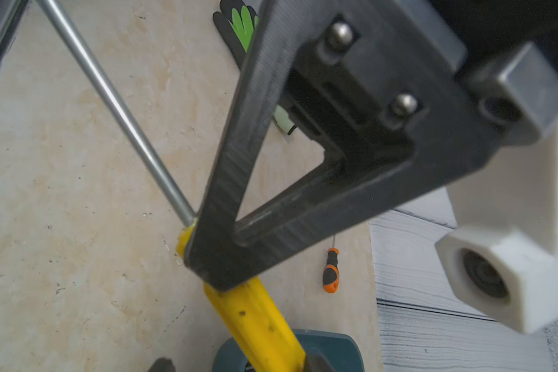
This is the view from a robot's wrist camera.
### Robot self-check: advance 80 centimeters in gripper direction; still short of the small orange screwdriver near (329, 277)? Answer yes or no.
no

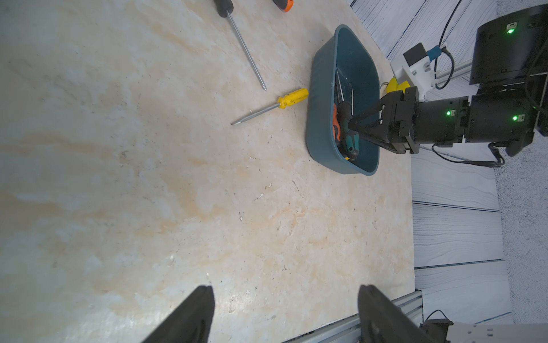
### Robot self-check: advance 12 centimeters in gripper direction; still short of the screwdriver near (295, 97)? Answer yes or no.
yes

